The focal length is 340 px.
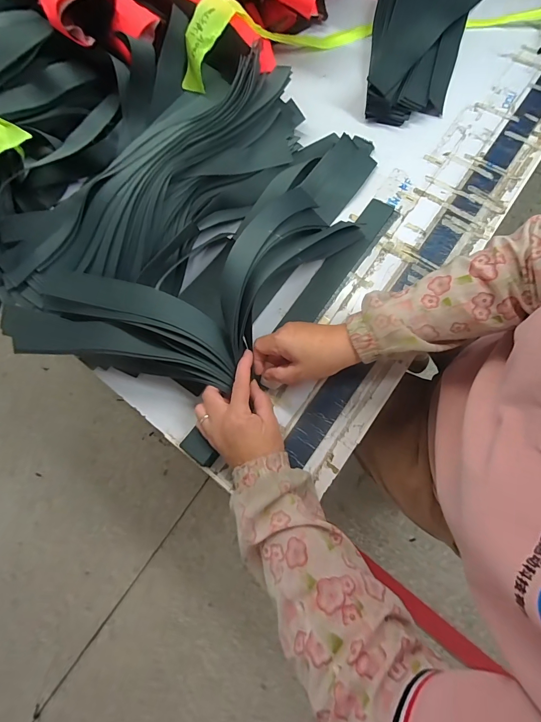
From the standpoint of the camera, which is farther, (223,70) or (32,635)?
(32,635)

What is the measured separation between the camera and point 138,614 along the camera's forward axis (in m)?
1.145

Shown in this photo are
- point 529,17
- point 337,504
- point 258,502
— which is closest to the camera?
point 258,502

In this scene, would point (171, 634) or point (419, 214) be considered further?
point (171, 634)

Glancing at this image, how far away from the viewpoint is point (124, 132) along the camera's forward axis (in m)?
0.513

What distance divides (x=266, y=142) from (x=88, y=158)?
0.286 metres

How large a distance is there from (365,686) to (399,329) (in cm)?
27.9

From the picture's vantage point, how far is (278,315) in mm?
482

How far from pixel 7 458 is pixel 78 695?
0.714 metres

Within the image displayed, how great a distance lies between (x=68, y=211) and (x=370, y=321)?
47.3 cm

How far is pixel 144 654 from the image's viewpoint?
1134 millimetres

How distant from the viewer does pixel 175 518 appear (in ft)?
3.885

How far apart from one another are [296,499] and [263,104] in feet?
1.767

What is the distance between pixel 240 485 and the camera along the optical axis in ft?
1.271

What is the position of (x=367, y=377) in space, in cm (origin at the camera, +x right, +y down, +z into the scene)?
(13.3, 1.5, 44.6)

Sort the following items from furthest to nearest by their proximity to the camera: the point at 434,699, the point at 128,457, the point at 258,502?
the point at 128,457 → the point at 258,502 → the point at 434,699

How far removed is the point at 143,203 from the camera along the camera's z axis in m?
0.441

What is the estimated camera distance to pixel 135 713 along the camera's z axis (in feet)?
3.619

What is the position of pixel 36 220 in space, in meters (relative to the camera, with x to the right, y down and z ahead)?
(-0.340, -0.216, 0.509)

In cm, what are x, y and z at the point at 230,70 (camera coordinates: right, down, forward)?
(-6.1, -46.7, 48.7)

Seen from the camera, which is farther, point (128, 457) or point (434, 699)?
point (128, 457)

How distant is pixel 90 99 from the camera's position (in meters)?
0.523

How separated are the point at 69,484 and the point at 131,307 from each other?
106.5 centimetres
